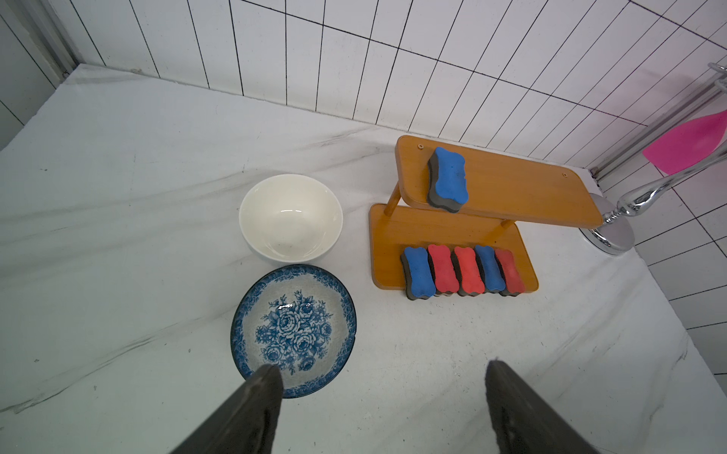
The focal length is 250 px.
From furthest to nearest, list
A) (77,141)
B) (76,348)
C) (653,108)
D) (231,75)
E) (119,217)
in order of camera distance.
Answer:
(653,108)
(231,75)
(77,141)
(119,217)
(76,348)

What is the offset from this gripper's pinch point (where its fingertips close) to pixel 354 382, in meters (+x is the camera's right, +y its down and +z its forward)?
(-0.024, 0.116, 0.198)

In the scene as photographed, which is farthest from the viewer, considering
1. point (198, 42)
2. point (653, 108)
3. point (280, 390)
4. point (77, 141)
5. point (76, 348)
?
point (653, 108)

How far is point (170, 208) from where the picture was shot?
32.6 cm

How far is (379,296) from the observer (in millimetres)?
351

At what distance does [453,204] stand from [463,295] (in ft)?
0.549

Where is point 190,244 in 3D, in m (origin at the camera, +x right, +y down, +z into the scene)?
(-0.228, 0.018, 0.312)

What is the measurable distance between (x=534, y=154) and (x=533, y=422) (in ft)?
2.473

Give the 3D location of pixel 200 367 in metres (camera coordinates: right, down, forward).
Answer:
(-0.179, 0.132, 0.258)

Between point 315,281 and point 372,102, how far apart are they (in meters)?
0.375

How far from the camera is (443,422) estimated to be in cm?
30.2

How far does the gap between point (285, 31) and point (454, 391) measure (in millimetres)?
558

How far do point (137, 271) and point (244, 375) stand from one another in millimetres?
178

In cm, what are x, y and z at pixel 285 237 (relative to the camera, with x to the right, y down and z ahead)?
(-12.2, 1.2, 34.5)

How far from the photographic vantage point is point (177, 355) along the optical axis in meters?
0.258

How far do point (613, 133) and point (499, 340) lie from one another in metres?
0.617

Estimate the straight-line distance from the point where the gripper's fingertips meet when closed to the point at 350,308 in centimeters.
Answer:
18.6

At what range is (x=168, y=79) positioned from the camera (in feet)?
1.482

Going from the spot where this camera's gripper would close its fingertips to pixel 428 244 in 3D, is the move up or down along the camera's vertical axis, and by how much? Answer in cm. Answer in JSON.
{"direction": "up", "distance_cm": 2.6}

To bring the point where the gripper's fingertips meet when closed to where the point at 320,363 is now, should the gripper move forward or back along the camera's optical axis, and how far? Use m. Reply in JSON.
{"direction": "forward", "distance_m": 0.177}

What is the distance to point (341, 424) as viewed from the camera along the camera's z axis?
0.271 metres

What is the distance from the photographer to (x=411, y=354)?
0.327 meters

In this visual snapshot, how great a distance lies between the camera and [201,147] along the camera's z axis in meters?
0.383

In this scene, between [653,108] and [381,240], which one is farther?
[653,108]

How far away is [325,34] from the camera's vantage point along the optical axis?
0.420 m

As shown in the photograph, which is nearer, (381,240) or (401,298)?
(401,298)

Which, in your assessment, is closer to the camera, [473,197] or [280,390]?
[280,390]
